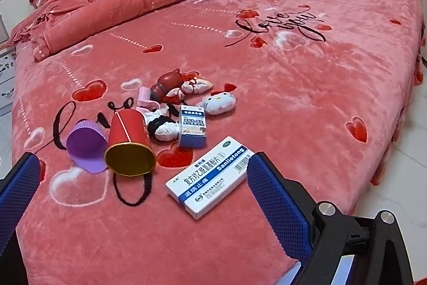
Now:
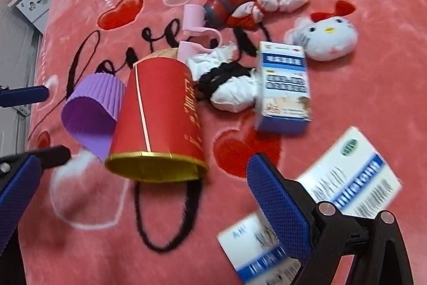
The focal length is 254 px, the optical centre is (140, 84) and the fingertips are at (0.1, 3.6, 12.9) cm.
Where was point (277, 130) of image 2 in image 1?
[190, 146]
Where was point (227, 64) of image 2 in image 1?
[163, 116]
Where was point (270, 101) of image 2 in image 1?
[185, 129]
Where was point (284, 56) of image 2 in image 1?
[193, 111]
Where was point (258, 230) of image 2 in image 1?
[186, 178]
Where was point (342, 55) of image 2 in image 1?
[226, 111]
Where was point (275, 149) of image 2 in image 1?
[189, 155]
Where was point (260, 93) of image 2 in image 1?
[180, 127]
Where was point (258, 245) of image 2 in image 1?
[187, 184]
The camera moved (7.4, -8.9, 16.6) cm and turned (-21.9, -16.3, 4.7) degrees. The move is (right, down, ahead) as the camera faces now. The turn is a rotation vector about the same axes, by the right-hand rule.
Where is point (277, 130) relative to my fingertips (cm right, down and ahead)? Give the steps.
Same point in image 1: (190, 146)
Lens distortion: large, but it has little effect on this depth
With the camera's turn undone = (190, 146) rotated by (21.9, 16.3, -4.7) degrees = (272, 40)
Shift in y = 40 − 130 = -90 px
Pixels from centre = 40 − 84 = -44 px
Depth = (focal length × move down − pixels from centre × move ahead) / shift = (254 × (-8.9) − (-44) × 16.6) / (-90) = (-2260.6 − (-730.4)) / (-90) = -1530.2 / (-90) = 17.0 cm
Right of the camera ≈ 10.3 cm
Down from the camera ≈ 3.5 cm
From the fingertips = (right, down, depth) − fingertips = (10.3, 3.5, 17.0) − (0.1, 3.6, 12.9) = (10.2, -0.1, 4.1) cm
Between the fingers? no
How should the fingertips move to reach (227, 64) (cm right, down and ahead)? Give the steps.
Same point in image 1: (163, 116)
Lens distortion: small
With the camera's turn undone = (163, 116) rotated by (21.9, 16.3, -4.7) degrees = (241, 10)
Shift in y = 10 − 64 = -54 px
Pixels from centre = 10 − 84 = -74 px
Depth = (focal length × move down − pixels from centre × move ahead) / shift = (254 × (-8.9) − (-74) × 16.6) / (-54) = (-2260.6 − (-1228.4)) / (-54) = -1032.2 / (-54) = 19.1 cm
Right of the camera ≈ 6.9 cm
Down from the camera ≈ -1.6 cm
From the fingertips = (right, down, depth) − fingertips = (6.9, -1.6, 19.1) − (0.1, 3.6, 12.9) = (6.8, -5.2, 6.2) cm
Between the fingers? no
